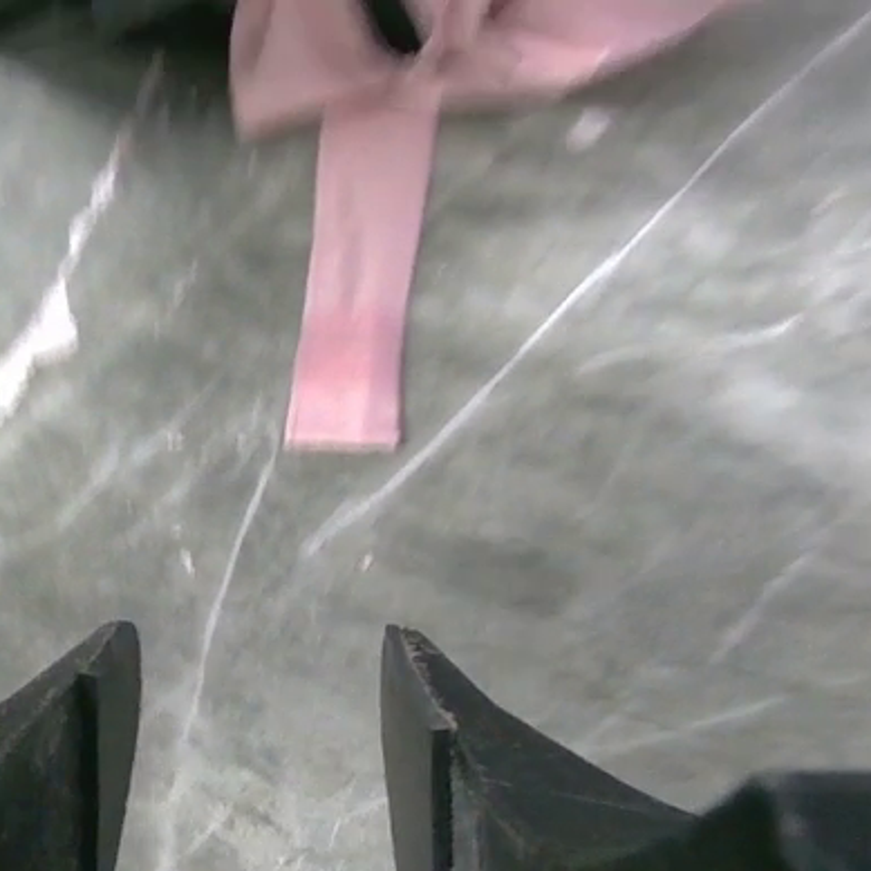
Given that the fabric at <513, 50> won't move, must the narrow pink strip at <375, 135> go left or right to reach it? Answer: Right.
Please say whether the narrow pink strip at <375, 135> is too wide for gripper fingers that open to 0.015 metres. Answer: Yes.
